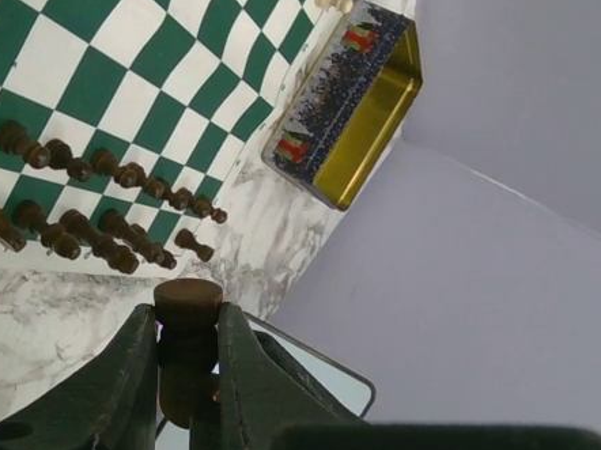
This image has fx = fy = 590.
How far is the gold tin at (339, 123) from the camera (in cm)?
50.0
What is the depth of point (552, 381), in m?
0.80
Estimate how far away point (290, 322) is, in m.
0.92
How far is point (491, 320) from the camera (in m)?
0.85
